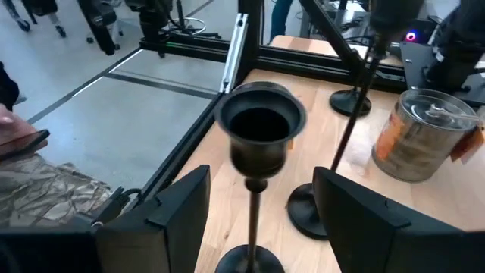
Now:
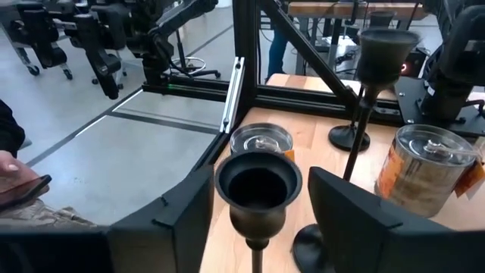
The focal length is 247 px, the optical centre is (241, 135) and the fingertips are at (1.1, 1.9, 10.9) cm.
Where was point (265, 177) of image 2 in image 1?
[267, 117]
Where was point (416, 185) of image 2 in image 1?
[414, 149]
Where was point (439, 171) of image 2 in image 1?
[439, 135]
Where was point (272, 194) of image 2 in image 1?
[274, 135]
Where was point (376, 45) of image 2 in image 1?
out of view
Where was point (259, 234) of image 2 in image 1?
[258, 173]
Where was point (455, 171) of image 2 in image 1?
[454, 136]
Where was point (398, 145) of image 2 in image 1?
[401, 108]
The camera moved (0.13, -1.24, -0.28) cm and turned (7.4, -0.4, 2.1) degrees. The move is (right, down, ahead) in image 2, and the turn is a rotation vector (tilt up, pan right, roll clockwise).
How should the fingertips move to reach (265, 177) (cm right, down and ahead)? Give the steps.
In image 1: (267, 117)
Lens distortion: small
Corrected for the turn = (267, 117) rotated by (-7.4, 0.4, -2.1) degrees = (269, 148)
Shift in y = 148 - 177 = -29 px
Pixels from centre = 148 - 135 = 13 px
Depth = (focal length · move down - pixels from centre · move ahead) / shift = (247 · (-1.24) - 13 · (-0.28)) / (-29) = (-306.28 - (-3.64)) / (-29) = -302.64 / (-29) = 10.4 cm
Right of the camera = (x - centre x) · depth / focal length = (265 - 241) · 10.4 / 247 = 1.0 cm
Down from the camera = (y - centre y) · depth / focal length = (177 - 135) · 10.4 / 247 = 1.8 cm
From the fingertips = (right, down, depth) - fingertips = (1.0, 1.8, 10.4) - (1.1, 1.9, 10.9) = (-0.1, -0.1, -0.5) cm
Would closing now pinch that exact spot? yes
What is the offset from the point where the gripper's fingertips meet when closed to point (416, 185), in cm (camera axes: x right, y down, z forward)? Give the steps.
In image 1: (414, 149)
Lens distortion: small, but the parallax is too slight for a reliable depth
Estimated depth ≈ 27.3 cm
Right of the camera ≈ 19.6 cm
Down from the camera ≈ 5.6 cm
From the fingertips = (right, down, depth) - fingertips = (19.6, 5.6, 27.3) - (1.1, 1.9, 10.9) = (18.5, 3.7, 16.4) cm
Would closing now pinch that exact spot? no
